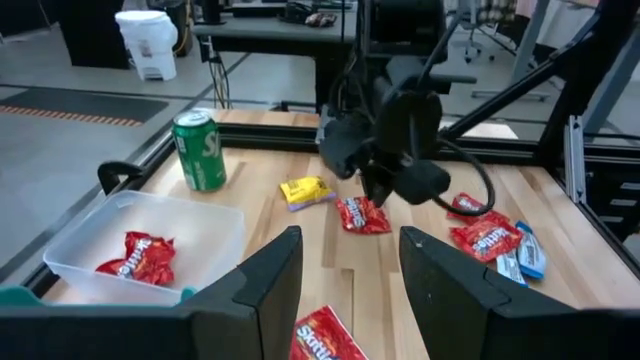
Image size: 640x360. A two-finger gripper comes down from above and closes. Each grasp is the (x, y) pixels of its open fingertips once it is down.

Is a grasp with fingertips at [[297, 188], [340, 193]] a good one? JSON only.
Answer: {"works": false, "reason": "finger_hits_object"}

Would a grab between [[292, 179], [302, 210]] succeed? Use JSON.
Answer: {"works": true}

